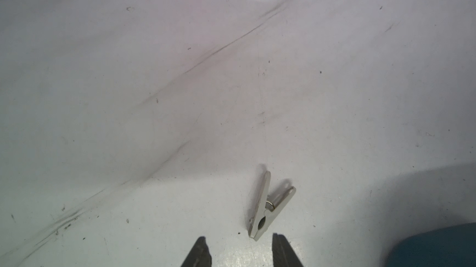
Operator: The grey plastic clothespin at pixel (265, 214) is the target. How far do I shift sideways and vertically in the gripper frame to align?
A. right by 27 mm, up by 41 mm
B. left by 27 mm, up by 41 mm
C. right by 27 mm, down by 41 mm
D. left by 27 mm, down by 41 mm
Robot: C
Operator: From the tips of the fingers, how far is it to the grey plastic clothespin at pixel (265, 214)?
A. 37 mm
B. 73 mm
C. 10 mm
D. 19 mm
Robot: B
